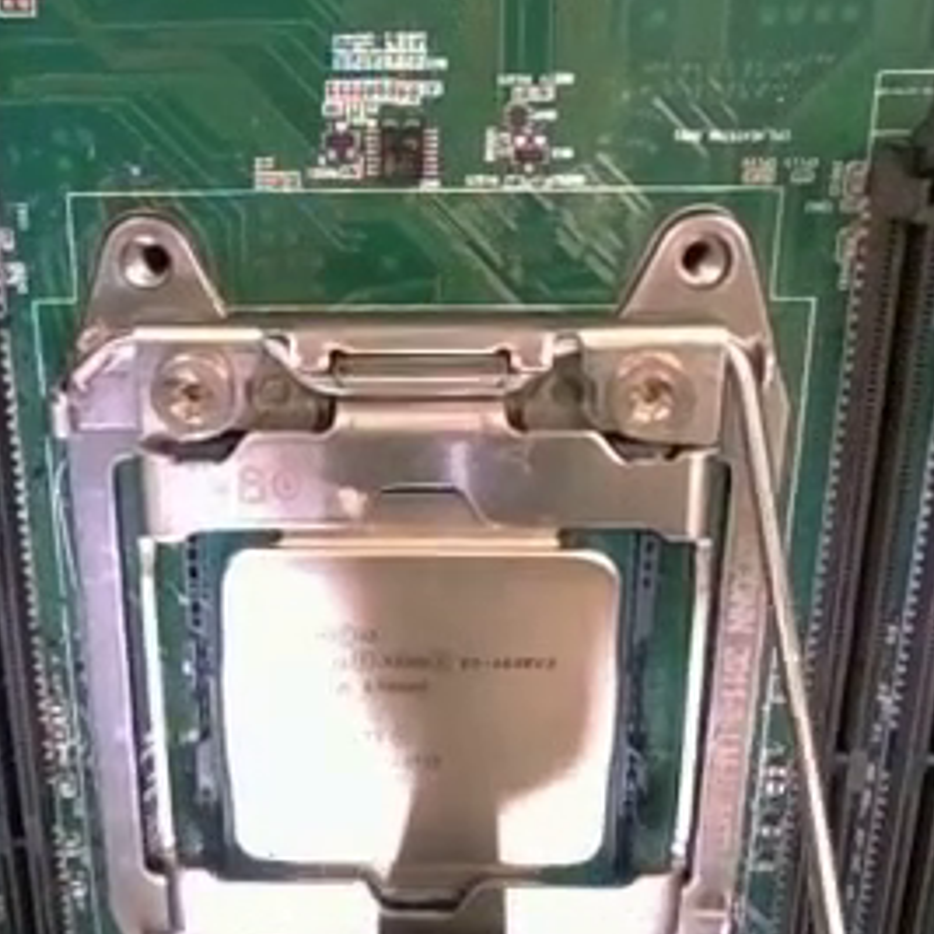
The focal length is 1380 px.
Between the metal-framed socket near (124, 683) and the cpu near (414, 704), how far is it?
Close to 3.4 cm.

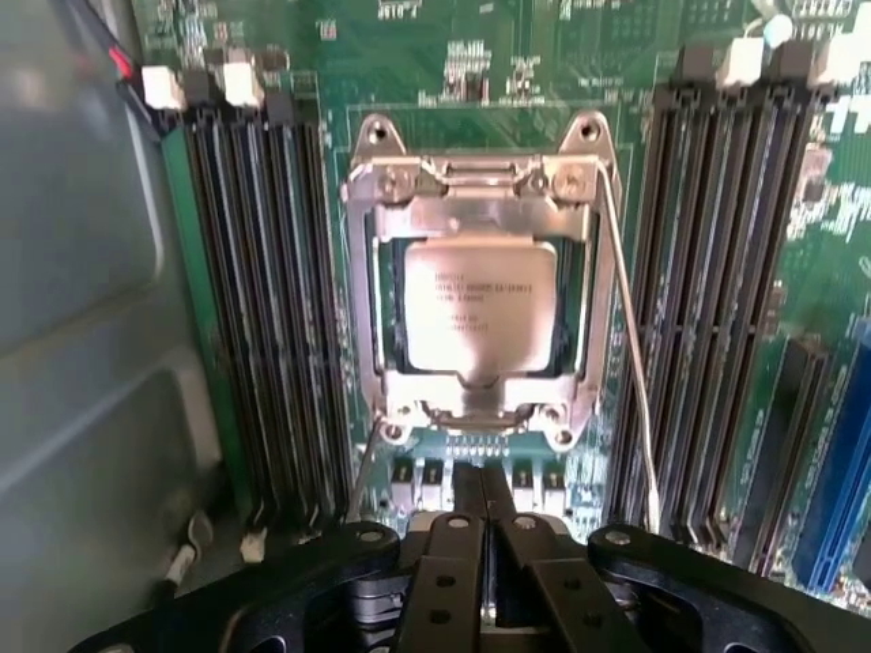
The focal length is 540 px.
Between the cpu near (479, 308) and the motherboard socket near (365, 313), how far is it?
Close to 3.6 cm.

